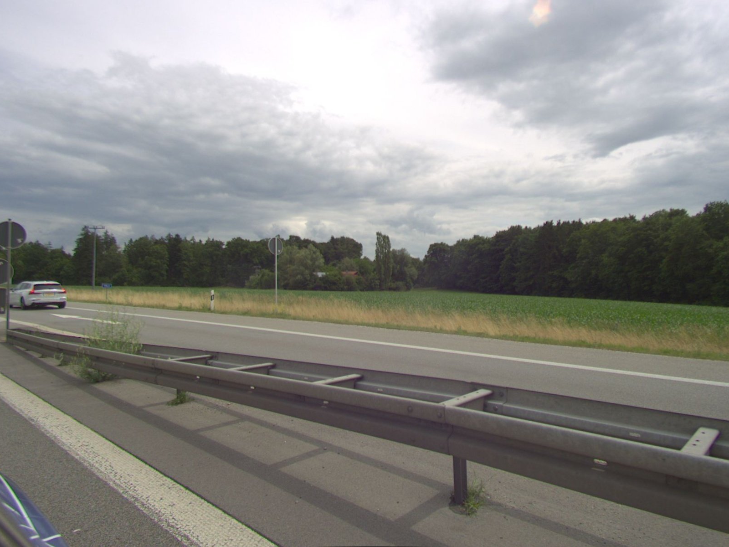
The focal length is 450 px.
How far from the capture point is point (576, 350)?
31.9 feet

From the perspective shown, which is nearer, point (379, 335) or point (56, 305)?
point (379, 335)

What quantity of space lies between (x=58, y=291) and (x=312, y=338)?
54.6 feet

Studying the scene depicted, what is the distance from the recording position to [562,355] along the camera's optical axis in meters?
9.22

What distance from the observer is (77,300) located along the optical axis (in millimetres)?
22495

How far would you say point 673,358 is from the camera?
8.80 metres

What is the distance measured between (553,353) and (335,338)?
17.3 feet

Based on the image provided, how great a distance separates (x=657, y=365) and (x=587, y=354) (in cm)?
138

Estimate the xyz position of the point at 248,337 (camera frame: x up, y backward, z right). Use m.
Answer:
(-1.64, -12.15, -3.08)

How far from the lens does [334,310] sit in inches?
1361

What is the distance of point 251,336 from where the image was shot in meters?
12.4

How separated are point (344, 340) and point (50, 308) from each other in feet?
57.7

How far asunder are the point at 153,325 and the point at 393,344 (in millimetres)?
9494

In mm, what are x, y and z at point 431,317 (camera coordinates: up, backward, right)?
(-2827, -30344, 4484)

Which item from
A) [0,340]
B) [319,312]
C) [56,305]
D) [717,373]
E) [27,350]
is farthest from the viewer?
[319,312]

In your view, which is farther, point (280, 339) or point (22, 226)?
point (22, 226)

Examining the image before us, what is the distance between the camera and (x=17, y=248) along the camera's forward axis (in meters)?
13.1

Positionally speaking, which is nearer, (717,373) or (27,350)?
(717,373)

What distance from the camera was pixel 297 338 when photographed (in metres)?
12.3

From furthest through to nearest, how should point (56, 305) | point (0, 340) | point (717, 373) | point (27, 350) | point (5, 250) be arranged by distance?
point (56, 305) → point (5, 250) → point (0, 340) → point (27, 350) → point (717, 373)

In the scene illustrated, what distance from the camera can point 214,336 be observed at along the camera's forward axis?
1212 cm

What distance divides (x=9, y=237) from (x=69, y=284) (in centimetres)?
1137

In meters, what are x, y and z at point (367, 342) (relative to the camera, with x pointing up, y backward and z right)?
(-1.62, -11.07, 0.09)
